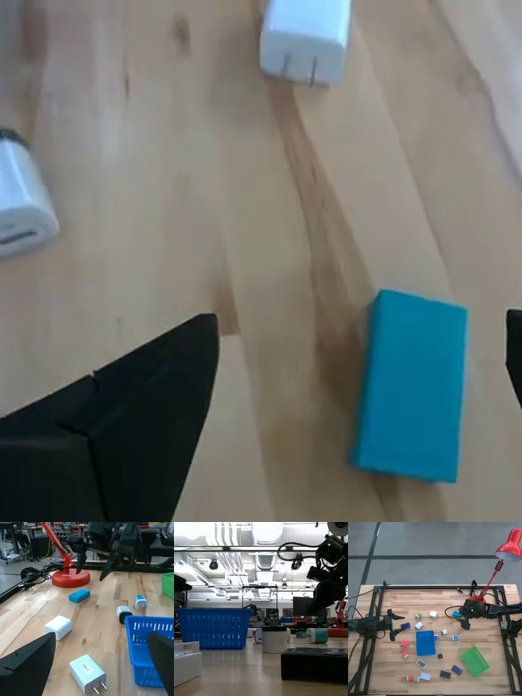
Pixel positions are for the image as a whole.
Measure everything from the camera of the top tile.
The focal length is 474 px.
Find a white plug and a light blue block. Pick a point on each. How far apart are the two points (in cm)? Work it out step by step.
White plug: at (303, 36), depth ≈ 20.9 cm
Light blue block: at (414, 383), depth ≈ 17.2 cm
Offset across the image ≈ 15.0 cm
Depth offset = 20.9 - 17.2 = 3.7 cm
Distance = √(offset across the image² + depth offset²) = √(15.0² + 3.7²) = 15.4 cm
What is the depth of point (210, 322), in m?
0.102
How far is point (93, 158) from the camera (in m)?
0.203
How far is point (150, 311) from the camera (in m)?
0.184
